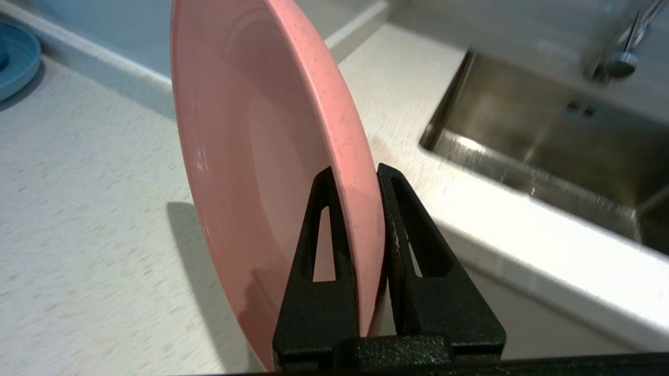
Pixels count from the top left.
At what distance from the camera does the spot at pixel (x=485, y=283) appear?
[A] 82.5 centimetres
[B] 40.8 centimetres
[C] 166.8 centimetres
B
